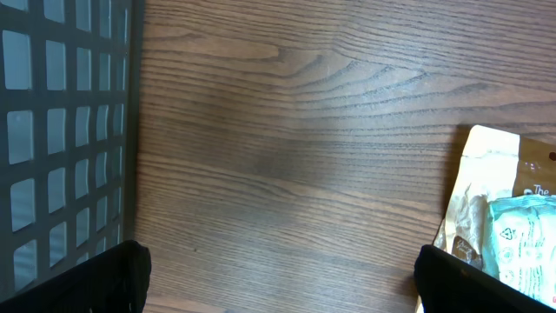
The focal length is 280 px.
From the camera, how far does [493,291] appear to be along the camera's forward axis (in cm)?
6.3

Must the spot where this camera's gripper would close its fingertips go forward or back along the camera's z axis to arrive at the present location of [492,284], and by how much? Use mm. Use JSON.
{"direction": "back", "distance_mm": 29}

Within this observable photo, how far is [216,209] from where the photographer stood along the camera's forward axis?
29.5 centimetres

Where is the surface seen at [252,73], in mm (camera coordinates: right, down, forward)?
(-25, -79, 264)

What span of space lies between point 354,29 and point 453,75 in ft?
0.321

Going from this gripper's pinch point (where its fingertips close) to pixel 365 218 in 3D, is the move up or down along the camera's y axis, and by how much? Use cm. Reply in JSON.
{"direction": "down", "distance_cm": 2.7}

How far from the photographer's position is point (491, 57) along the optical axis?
0.797 ft

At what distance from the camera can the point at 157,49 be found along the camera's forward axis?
0.268 metres

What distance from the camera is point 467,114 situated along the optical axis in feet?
0.834

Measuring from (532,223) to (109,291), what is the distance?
0.278 metres

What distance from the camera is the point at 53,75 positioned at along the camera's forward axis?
155mm

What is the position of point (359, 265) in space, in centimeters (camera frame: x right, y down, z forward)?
(8.4, 11.3, 29.4)

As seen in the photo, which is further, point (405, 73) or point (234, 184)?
point (234, 184)

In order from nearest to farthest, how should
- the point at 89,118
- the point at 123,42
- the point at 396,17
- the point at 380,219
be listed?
the point at 89,118
the point at 123,42
the point at 396,17
the point at 380,219

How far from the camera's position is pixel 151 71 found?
0.273 meters

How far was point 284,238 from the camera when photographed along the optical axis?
0.968ft

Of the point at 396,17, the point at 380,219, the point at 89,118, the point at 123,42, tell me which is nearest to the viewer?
the point at 89,118

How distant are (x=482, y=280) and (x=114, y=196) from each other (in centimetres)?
25.7

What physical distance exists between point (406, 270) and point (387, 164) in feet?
0.379

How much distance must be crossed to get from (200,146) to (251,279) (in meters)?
0.155

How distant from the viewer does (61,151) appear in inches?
6.63

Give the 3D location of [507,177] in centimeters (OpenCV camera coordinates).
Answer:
(19.0, 1.7, 23.2)

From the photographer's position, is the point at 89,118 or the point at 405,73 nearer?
the point at 89,118

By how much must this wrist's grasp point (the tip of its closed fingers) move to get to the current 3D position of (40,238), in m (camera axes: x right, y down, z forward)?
(-0.137, 0.013, 0.067)

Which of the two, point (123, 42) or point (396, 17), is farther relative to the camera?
point (396, 17)

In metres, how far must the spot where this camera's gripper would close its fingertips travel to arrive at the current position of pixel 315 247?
0.211

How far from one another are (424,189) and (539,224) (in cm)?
8.5
